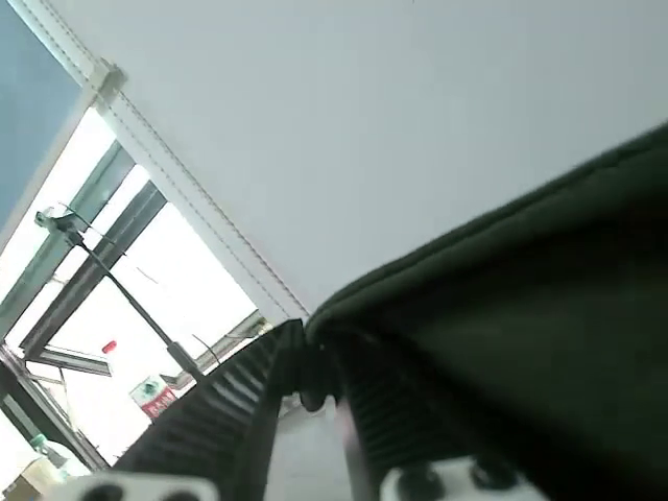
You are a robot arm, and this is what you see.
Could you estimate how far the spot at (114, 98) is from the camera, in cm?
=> Approx. 60.8cm
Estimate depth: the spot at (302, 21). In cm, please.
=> Approx. 51.2cm
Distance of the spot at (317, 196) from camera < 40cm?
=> No
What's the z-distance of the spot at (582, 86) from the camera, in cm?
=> Approx. 43.9cm
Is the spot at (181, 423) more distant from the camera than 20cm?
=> No
